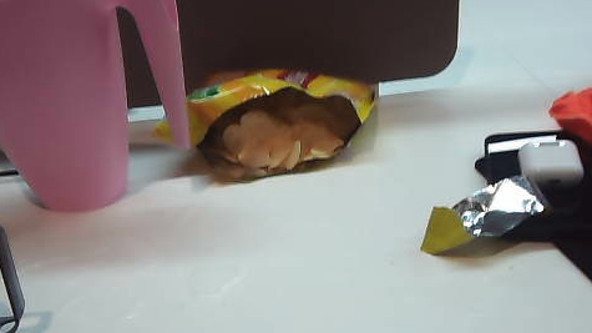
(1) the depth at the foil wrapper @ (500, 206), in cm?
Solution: 39.7
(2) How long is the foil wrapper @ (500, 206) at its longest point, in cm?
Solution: 8.5
